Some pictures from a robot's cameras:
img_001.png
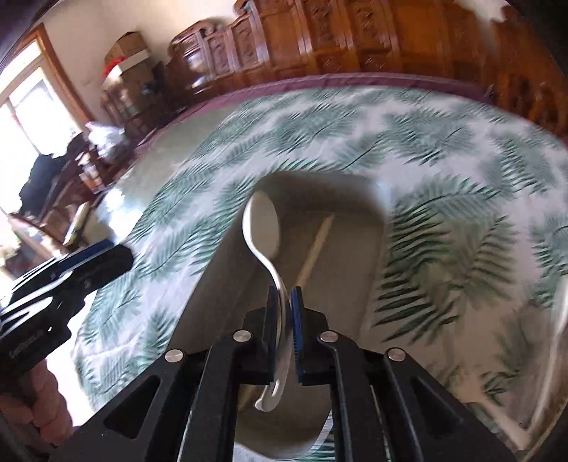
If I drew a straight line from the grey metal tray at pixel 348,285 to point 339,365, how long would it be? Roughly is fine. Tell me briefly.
Approximately 11 cm.
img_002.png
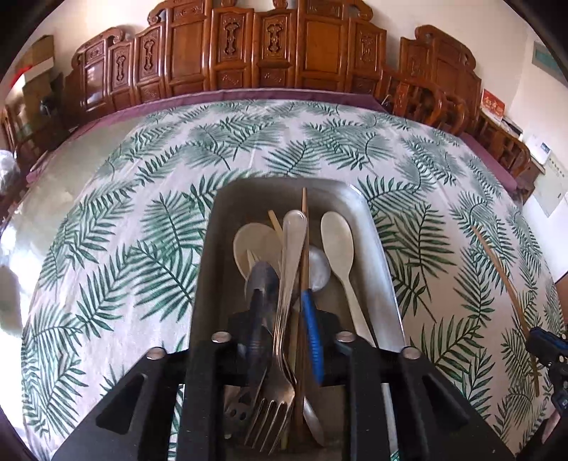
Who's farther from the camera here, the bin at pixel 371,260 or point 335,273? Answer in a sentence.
My answer is point 335,273.
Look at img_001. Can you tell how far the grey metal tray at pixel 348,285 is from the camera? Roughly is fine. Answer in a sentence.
It's 17 cm away.
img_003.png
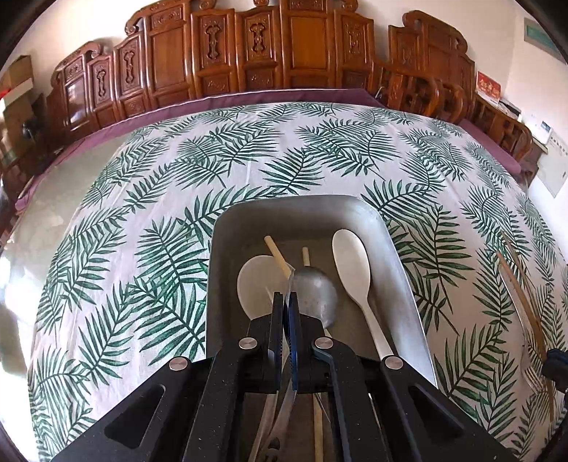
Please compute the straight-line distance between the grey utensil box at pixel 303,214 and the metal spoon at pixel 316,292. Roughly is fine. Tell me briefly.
Around 6 cm.
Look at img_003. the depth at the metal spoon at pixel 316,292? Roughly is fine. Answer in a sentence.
That's 16 cm.
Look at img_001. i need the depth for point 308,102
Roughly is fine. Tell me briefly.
Estimated at 42 cm.
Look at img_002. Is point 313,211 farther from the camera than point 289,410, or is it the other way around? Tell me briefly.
Point 313,211, by depth.
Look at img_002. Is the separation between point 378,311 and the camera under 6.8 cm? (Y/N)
N
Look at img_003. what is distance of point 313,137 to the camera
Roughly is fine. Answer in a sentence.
It's roughly 34 cm from the lens.
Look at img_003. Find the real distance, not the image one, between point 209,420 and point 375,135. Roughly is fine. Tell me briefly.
Around 44 cm, point to point.
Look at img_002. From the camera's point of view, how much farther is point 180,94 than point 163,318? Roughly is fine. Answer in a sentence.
My estimate is 73 cm.
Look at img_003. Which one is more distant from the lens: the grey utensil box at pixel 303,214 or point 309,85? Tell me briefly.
Looks like point 309,85.
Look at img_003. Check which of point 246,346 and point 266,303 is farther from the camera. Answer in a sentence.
Point 266,303 is the more distant one.
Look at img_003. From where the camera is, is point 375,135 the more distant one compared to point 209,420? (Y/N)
Y
